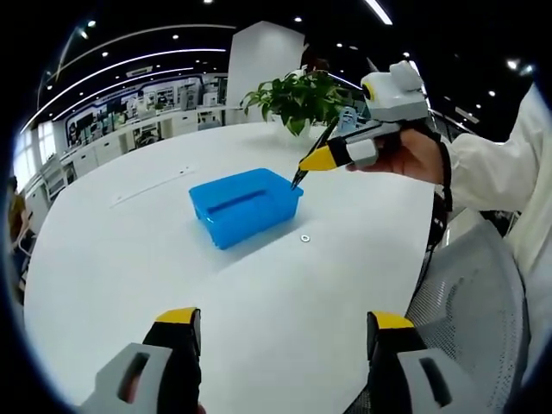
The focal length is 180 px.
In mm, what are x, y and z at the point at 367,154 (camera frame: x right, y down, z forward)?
(91, -75, 179)

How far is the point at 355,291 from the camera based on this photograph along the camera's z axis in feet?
0.74

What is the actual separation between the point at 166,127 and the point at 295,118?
2430 millimetres

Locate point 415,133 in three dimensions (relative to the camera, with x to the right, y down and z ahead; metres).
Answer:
(0.151, -0.104, 0.155)

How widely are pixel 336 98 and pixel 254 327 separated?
0.74 meters

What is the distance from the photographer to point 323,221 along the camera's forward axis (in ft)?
1.11

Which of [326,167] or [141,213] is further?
[141,213]

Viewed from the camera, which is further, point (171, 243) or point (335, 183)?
point (335, 183)

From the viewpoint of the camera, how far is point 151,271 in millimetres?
206

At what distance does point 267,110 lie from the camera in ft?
2.02

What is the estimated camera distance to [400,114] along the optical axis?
14.6 cm

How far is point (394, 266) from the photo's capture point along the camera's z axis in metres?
0.27

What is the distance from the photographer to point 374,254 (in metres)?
0.28

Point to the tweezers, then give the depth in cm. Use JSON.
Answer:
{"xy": [299, 172], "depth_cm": 23.7}

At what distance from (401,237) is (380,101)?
0.913 ft

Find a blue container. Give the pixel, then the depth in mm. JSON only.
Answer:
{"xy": [246, 205], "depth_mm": 340}

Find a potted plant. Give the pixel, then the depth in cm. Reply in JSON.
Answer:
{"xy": [297, 99], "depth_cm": 48.7}

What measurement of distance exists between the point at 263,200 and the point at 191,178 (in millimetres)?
219

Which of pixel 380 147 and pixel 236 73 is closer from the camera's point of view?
pixel 380 147

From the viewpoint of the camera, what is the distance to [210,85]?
4.31m
